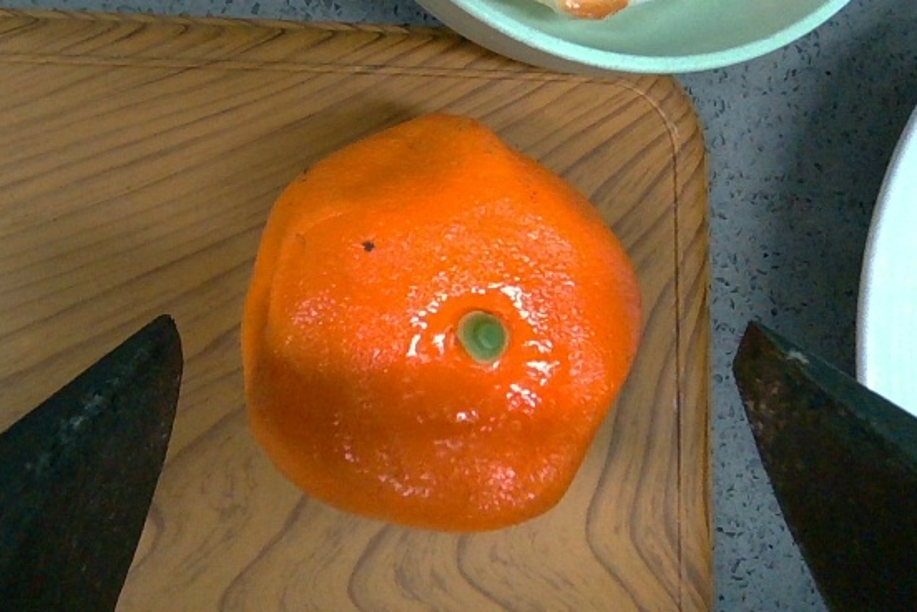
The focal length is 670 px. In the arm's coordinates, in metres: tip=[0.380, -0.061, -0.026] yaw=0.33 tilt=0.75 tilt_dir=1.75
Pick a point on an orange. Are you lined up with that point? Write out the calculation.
Orange: pixel (442, 321)
Where the gripper would land if it went straight down: (457, 342)
Gap right in the picture ≈ -0.003 m
Gap up in the picture ≈ 0.003 m
Picture right, in the arm's axes = (cos(yaw), sin(yaw)) = (cos(0.33), sin(0.33)) = (0.946, 0.324)
Picture up, in the arm's axes = (-sin(yaw), cos(yaw)) = (-0.324, 0.946)
Move = gap right × picture right + gap up × picture up = -0.003 × (0.946, 0.324) + 0.003 × (-0.324, 0.946) = (-0.004, 0.002) m
Goal = tip + move = (0.380, -0.061) + (-0.004, 0.002) = (0.376, -0.059) m
Length of the move = √((-0.004)² + 0.002²) = 0.004 m
Lined up (within 0.02 m)? 0.004 < 0.02, so yes
